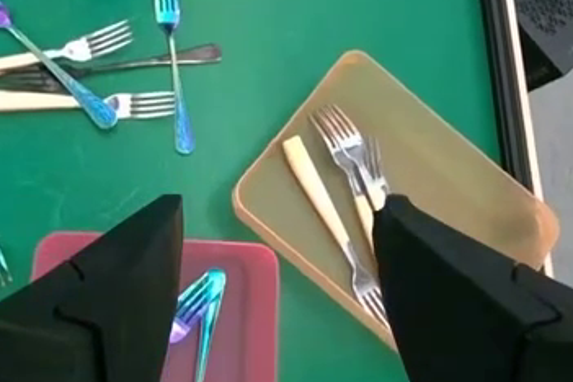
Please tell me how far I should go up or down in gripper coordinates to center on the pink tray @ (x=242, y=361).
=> 11.4 in down
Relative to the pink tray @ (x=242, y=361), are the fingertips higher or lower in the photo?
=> higher
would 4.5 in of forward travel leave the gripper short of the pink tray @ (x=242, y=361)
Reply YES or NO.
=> YES
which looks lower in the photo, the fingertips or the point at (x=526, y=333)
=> the point at (x=526, y=333)
